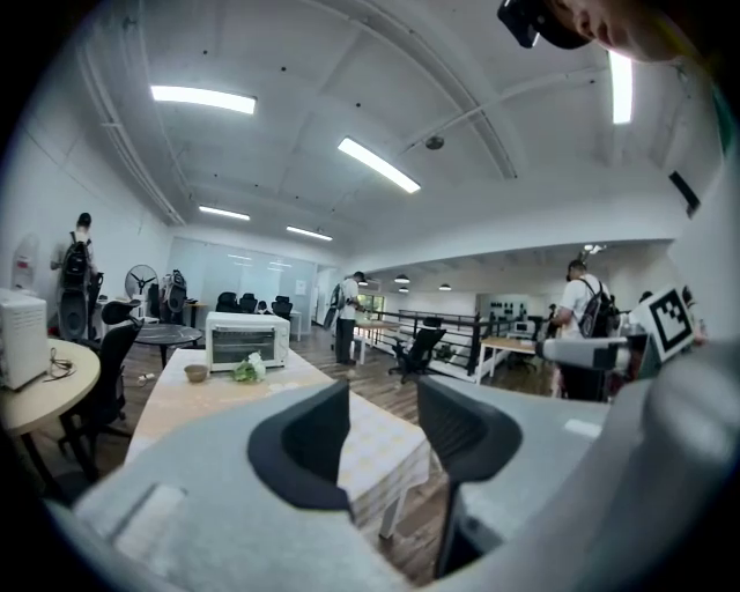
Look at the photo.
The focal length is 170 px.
Give me the range from the camera to pixel (402, 204).
About 4.23 meters.

Give me the range from the camera to pixel (368, 365).
About 3.07 meters.

Give me the range from the camera to pixel (261, 154).
About 2.47 meters.

Give me the range from the camera to pixel (315, 134).
About 2.18 meters.

Give me the range from the camera to pixel (386, 250).
About 4.60 meters.

Give me the range from the camera to pixel (374, 219).
About 5.21 meters.

Is pixel (374, 323) more distant from the camera than 5 meters? Reply YES or NO.
NO

Let me check the distance from pixel (402, 204) to pixel (386, 250).
About 1.29 meters, straight-line.

